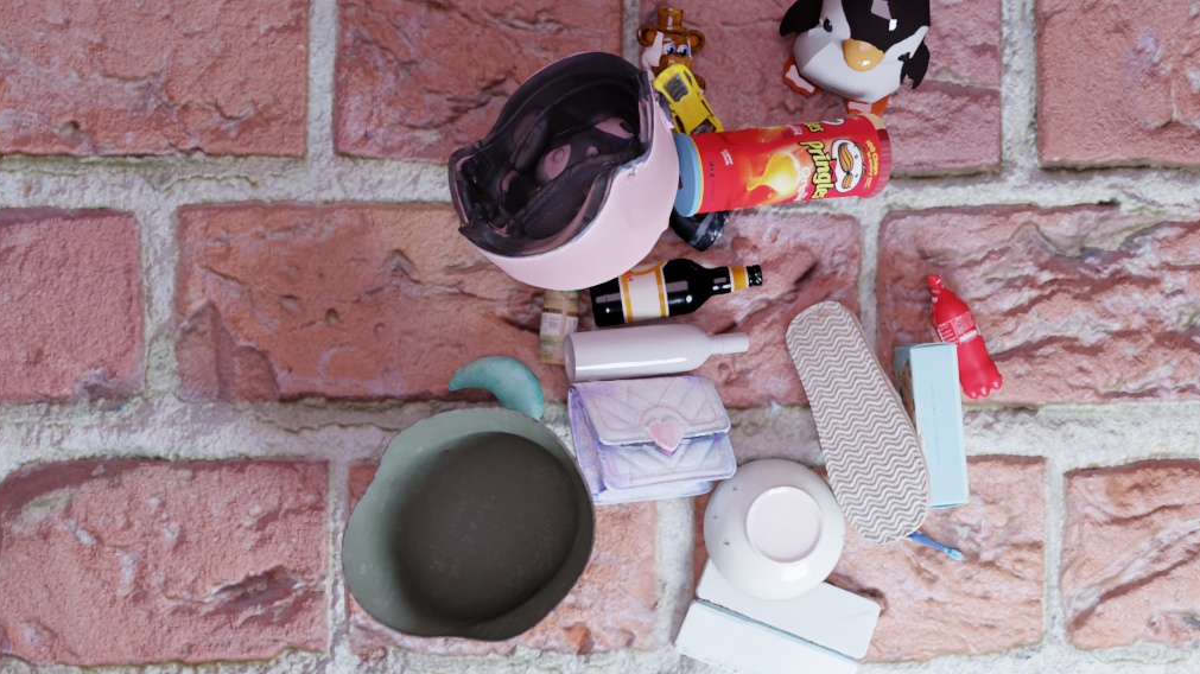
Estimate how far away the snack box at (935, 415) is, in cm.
116.1
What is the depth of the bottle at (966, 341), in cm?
117.2
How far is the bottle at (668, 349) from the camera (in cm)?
114.8
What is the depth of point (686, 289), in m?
1.121
